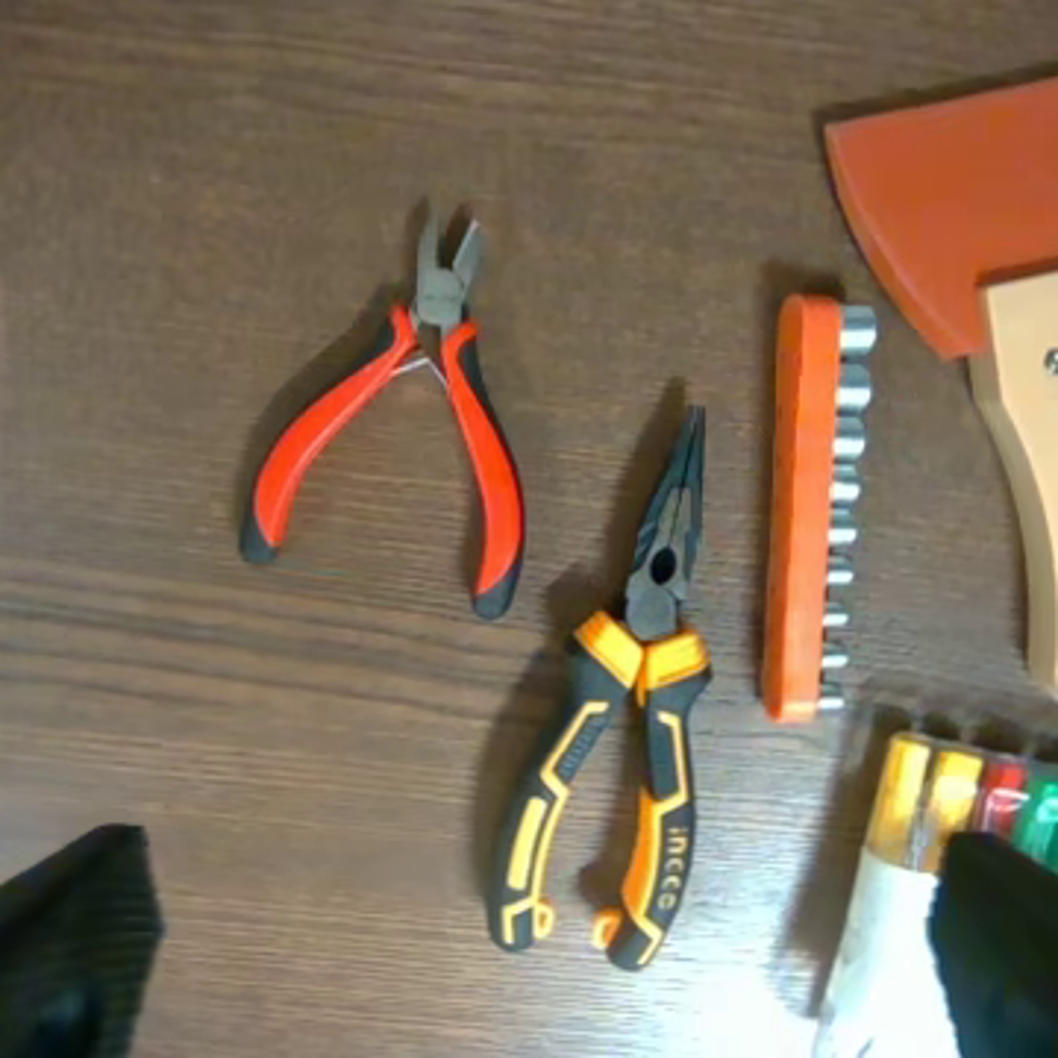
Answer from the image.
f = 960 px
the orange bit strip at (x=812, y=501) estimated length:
12 centimetres
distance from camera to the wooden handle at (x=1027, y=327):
26 centimetres
